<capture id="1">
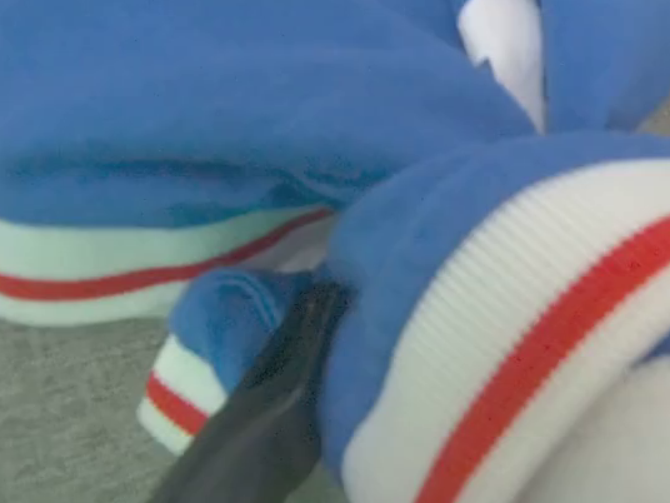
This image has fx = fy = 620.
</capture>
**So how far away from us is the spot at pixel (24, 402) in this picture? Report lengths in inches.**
4.7

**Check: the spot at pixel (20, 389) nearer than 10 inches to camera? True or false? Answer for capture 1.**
True.

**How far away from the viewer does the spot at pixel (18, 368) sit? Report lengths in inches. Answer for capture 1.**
4.9

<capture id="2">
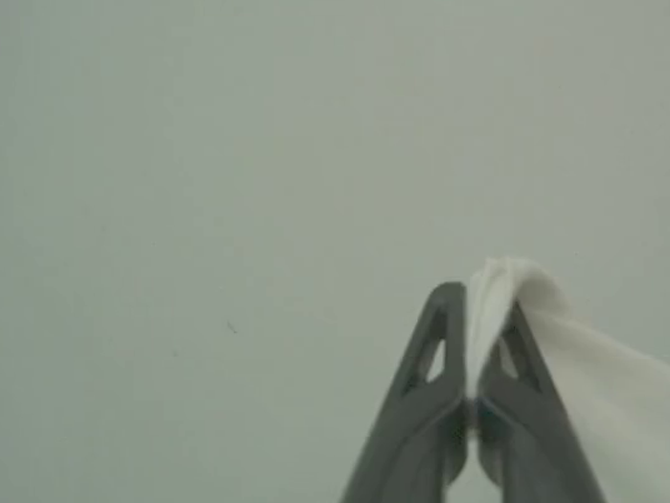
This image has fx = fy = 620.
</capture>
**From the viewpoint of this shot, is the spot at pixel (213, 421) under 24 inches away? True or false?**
True.

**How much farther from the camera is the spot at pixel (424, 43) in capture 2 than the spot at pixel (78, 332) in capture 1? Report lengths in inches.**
8.5

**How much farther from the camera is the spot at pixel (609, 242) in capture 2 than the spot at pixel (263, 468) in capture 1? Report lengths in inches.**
9.6

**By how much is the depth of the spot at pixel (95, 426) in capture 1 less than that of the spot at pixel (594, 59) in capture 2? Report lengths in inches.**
8.1

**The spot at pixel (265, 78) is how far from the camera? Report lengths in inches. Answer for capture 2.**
14.3

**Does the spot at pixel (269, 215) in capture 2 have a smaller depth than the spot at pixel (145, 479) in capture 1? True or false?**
False.

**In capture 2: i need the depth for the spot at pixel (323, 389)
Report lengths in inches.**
13.9

